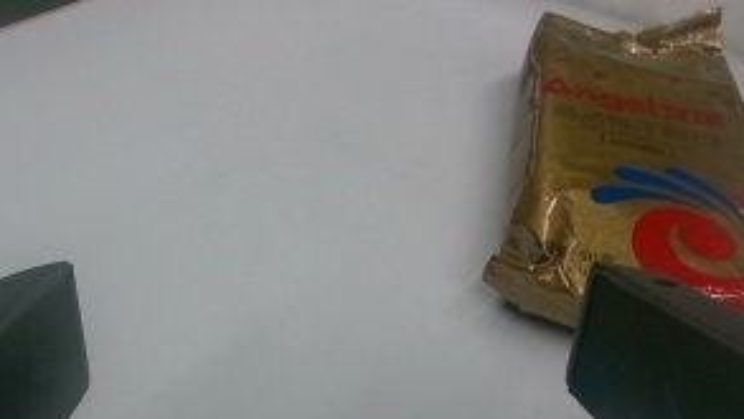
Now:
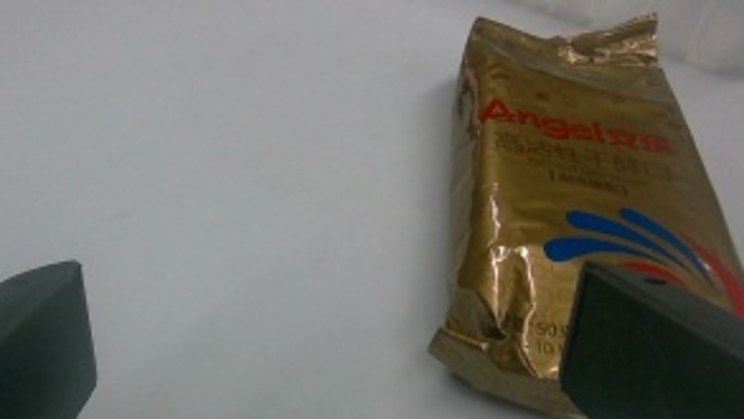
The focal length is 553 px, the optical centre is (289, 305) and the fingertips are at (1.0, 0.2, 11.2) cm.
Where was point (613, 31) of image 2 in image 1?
[677, 24]
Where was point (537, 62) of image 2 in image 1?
[599, 50]
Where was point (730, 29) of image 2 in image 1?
out of view
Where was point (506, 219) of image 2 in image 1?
[557, 170]
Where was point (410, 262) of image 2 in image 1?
[469, 215]
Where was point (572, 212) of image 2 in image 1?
[619, 167]
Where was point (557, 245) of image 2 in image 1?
[603, 191]
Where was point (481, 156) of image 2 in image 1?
[539, 122]
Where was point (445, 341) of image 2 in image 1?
[497, 266]
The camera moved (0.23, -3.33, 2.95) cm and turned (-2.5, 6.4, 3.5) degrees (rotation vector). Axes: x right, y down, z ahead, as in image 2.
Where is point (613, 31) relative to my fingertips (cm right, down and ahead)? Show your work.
Same point in image 1: (677, 24)
Lens distortion: small
Without the rotation = (677, 24) rotated by (2.5, -6.4, -3.5) degrees = (582, -8)
Shift in y = -8 - 31 = -39 px
Pixels from centre = -8 - 305 = -313 px
Depth = (focal length × move down - pixels from centre × move ahead) / shift = (553 × (-3.33) - (-313) × 2.95) / (-39) = (-1841.49 - (-923.35)) / (-39) = -918.14 / (-39) = 23.5 cm
Right of the camera ≈ 13.9 cm
Down from the camera ≈ -11.8 cm
Offset = (right, down, depth) - fingertips = (13.9, -11.8, 23.5) - (1.0, 0.2, 11.2) = (12.9, -12.0, 12.3) cm
Between the fingers? no
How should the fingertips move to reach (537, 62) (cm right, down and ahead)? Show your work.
Same point in image 1: (599, 50)
Lens distortion: small
Without the rotation = (599, 50) rotated by (2.5, -6.4, -3.5) degrees = (512, 18)
Shift in y = 18 - 62 = -44 px
Pixels from centre = 18 - 305 = -287 px
Depth = (focal length × move down - pixels from centre × move ahead) / shift = (553 × (-3.33) - (-287) × 2.95) / (-44) = (-1841.49 - (-846.65)) / (-44) = -994.84 / (-44) = 22.6 cm
Right of the camera = (x - centre x) × depth / focal length = (537 - 289) × 22.6 / 553 = 10.1 cm
Down from the camera = (y - centre y) × depth / focal length = (62 - 305) × 22.6 / 553 = -9.9 cm
Offset = (right, down, depth) - fingertips = (10.1, -9.9, 22.6) - (1.0, 0.2, 11.2) = (9.1, -10.1, 11.4) cm
Between the fingers? no
